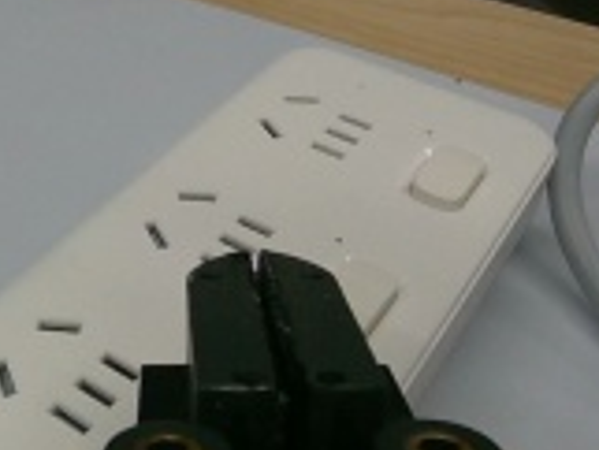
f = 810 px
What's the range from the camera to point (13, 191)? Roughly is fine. 203 mm
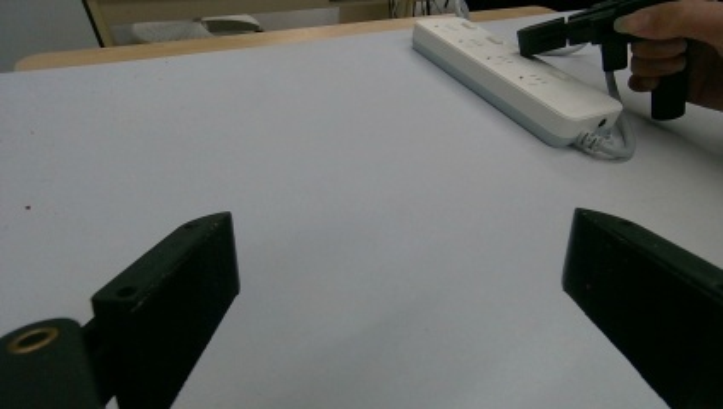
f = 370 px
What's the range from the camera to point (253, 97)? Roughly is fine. 309 mm
